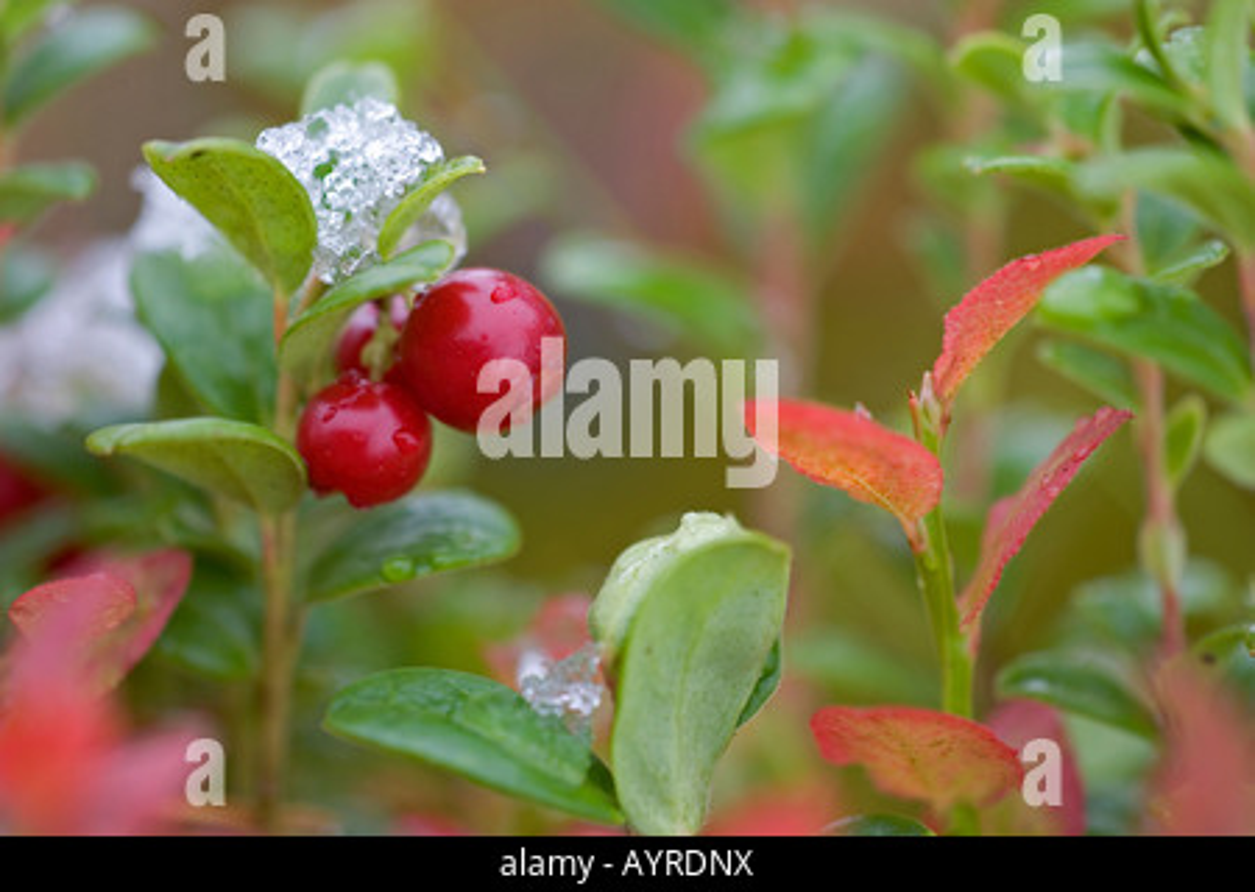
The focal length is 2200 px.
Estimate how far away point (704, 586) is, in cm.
9.7
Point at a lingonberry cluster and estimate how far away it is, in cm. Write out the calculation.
Position in the image: (419, 380)
Edges: (310, 475), (528, 282)
Size in pixels = √((528 − 310)² + (475 − 282)²) = 291 px
Physical size ≈ 1.4 cm
Depth = focal length × physical size / size in pixels = 2200 × 1.4 / 291 = 10.6 cm
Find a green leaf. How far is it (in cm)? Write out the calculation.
Position in the image: (684, 659)
Edges: (648, 832), (718, 517)
Size in pixels = √((718 − 648)² + (832 − 517)²) = 323 px
Physical size ≈ 1.4 cm
Depth = focal length × physical size / size in pixels = 2200 × 1.4 / 323 = 9.5 cm
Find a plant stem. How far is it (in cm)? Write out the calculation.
Position in the image: (280, 603)
Edges: (269, 832), (313, 280)
Size in pixels = √((313 − 269)² + (832 − 280)²) = 554 px
Physical size ≈ 3.1 cm
Depth = focal length × physical size / size in pixels = 2200 × 3.1 / 554 = 12.3 cm
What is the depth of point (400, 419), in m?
0.107
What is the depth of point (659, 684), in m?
0.098
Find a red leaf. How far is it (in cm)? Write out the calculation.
Position in the image: (1033, 508)
Edges: (960, 609), (1105, 408)
Size in pixels = √((1105 − 960)² + (609 − 408)²) = 248 px
Physical size ≈ 1.2 cm
Depth = focal length × physical size / size in pixels = 2200 × 1.2 / 248 = 10.6 cm
